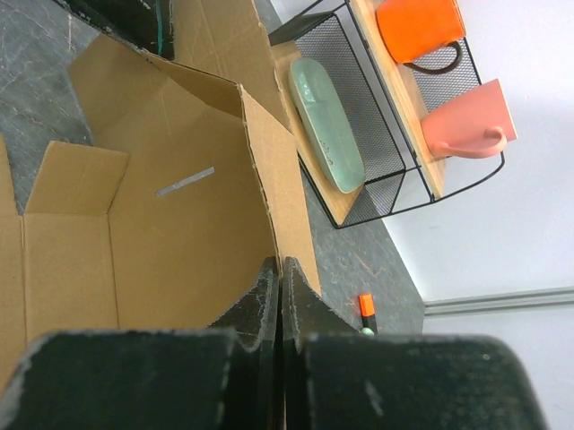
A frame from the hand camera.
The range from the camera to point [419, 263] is 31.4 in.
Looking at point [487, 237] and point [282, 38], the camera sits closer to point [282, 38].
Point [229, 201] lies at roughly 8.1 in from the camera.
